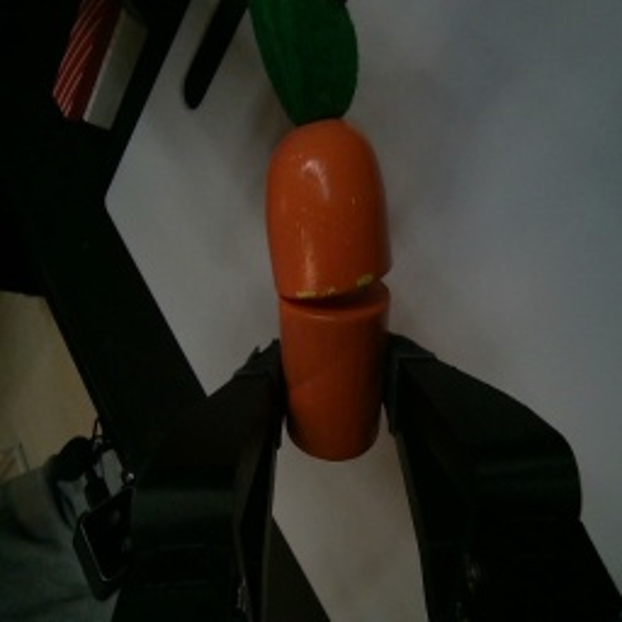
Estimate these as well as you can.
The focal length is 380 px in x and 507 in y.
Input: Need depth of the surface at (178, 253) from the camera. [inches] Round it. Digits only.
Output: 11
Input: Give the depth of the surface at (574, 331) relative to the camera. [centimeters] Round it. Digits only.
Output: 16
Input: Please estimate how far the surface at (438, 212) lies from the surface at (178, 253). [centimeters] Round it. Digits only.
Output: 18
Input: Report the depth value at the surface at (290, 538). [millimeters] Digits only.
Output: 239
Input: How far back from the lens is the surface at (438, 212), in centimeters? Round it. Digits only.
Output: 19
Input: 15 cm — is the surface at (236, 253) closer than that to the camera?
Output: Nope
